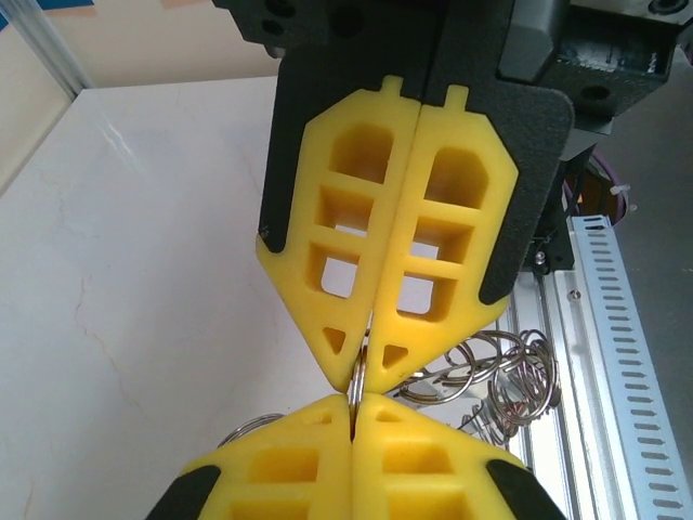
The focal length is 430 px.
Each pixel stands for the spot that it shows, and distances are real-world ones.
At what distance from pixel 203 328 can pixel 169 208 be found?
201mm

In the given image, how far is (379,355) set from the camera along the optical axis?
0.092m

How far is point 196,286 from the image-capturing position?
0.494 meters

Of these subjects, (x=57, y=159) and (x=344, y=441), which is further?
(x=57, y=159)

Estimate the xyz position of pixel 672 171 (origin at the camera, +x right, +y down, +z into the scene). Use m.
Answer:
(0.377, -0.102, 0.488)

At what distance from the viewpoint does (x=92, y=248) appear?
1.809 feet

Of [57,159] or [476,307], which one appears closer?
[476,307]

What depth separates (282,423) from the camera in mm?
78

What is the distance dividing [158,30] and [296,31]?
765 mm

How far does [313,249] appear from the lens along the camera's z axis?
0.306 ft

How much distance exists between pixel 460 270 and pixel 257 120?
24.75 inches

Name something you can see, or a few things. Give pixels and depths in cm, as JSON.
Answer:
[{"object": "slotted rail", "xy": [617, 358], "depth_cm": 37.9}]

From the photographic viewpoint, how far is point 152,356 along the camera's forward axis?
449 mm

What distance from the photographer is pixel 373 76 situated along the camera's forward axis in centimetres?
8.1

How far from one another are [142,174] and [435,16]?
24.97 inches

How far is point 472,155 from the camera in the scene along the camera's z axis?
8.1 centimetres

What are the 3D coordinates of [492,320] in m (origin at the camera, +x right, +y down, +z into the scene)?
(0.031, 0.013, 0.090)

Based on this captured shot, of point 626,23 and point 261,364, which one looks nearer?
point 626,23
